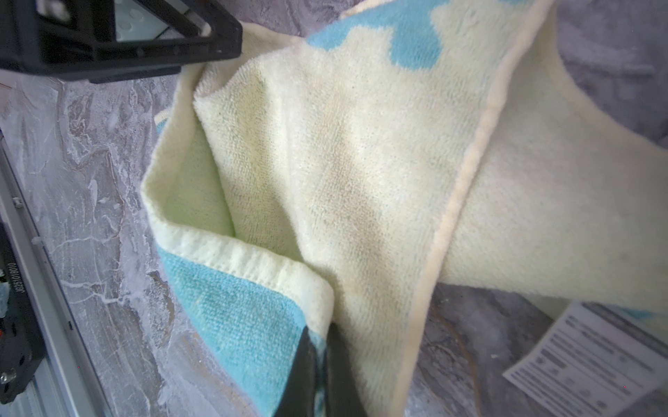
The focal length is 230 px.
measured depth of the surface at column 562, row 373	3.7 inches
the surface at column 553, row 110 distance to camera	3.4 inches
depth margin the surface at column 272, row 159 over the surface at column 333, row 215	0.9 inches
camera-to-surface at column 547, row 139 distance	3.3 inches
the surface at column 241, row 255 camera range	3.7 inches
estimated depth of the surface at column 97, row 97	9.8 inches
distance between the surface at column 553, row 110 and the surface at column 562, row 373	3.8 inches
